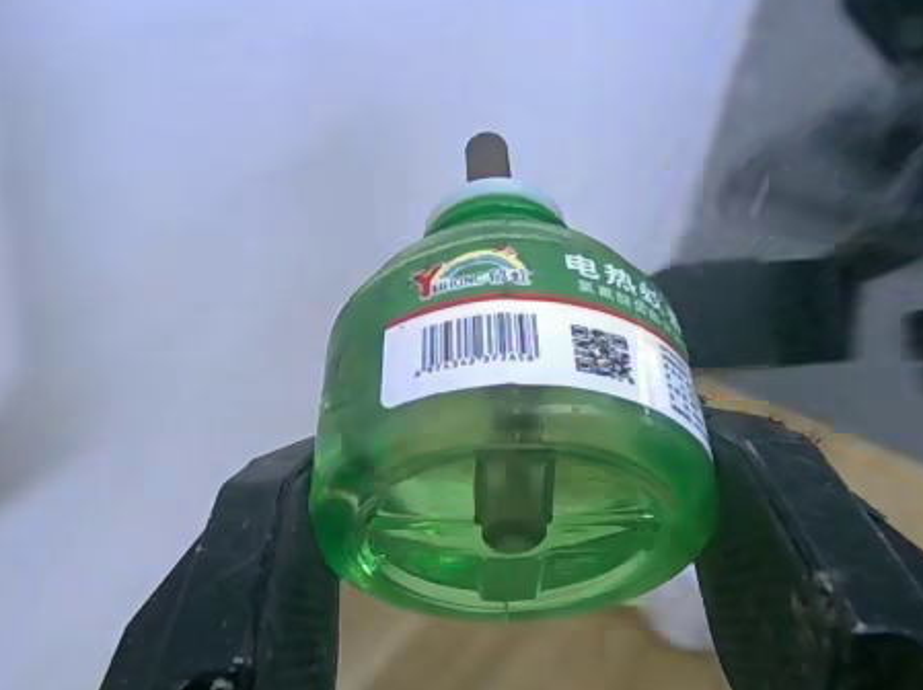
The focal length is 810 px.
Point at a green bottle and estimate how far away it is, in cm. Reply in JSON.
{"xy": [514, 471], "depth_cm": 7.8}
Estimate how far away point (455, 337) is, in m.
0.080
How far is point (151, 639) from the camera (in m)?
0.067
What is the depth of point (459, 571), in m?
0.092
